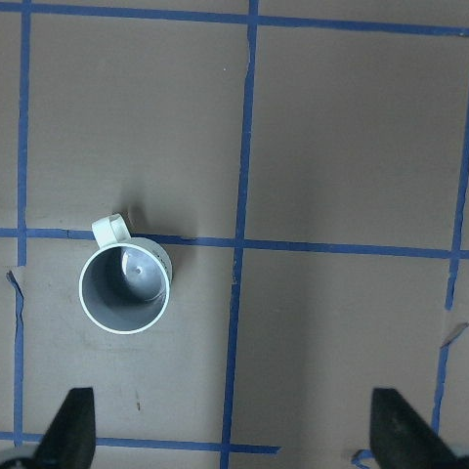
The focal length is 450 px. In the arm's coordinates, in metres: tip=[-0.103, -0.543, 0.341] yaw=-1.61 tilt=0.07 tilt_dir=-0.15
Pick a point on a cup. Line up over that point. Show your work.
Cup: at (125, 280)
Spot straight below the gripper: (205, 272)
Error right in the image ≈ -0.090 m
Error up in the image ≈ -0.009 m
Image right, in the arm's axes = (cos(yaw), sin(yaw)) = (cos(-1.61), sin(-1.61)) = (-0.039, -0.999)
Image up, in the arm's axes = (-sin(yaw), cos(yaw)) = (0.999, -0.039)
Move = error right * image right + error up * image up = -0.090 * (-0.039, -0.999) + (-0.009) * (0.999, -0.039) = (-0.005, 0.090) m
New position = tip + move = (-0.103, -0.543) + (-0.005, 0.090) = (-0.108, -0.453) m
Length of the move = sqrt((-0.005)^2 + 0.090^2) = 0.090 m
Lined up already (within 0.02 m)? 0.090 >= 0.02, so no
